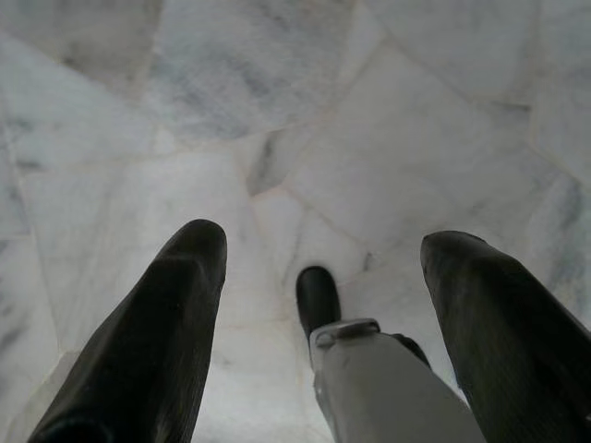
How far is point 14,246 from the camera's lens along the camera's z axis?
64.6cm

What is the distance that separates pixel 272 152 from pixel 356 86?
18.2 cm

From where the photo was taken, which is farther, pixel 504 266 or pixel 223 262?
pixel 223 262

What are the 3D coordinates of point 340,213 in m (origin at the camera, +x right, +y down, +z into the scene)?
(0.072, -0.011, 0.638)

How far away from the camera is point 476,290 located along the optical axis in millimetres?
75

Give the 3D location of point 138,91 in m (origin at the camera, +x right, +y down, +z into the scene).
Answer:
(-0.270, -0.217, 0.633)

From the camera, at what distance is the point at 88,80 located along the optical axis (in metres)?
0.631

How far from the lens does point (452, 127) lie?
2.100ft

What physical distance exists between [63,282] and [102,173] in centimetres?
20.1

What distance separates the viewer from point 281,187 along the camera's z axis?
0.637 meters

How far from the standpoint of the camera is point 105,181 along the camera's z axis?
0.641 metres

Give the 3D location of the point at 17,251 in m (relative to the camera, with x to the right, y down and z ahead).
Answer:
(-0.485, 0.055, 0.647)

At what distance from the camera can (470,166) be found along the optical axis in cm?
64.2

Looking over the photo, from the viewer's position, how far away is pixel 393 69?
2.088 feet

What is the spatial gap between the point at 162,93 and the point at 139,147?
0.322 feet

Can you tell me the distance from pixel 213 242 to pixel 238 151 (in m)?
0.562

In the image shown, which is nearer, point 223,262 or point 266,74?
point 223,262

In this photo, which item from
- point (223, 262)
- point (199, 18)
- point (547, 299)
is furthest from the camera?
point (199, 18)

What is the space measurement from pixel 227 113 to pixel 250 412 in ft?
1.673

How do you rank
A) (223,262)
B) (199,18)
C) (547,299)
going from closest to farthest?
(547,299), (223,262), (199,18)

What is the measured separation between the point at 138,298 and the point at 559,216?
757mm

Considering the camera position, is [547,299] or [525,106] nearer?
[547,299]

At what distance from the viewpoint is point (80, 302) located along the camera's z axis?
646 millimetres
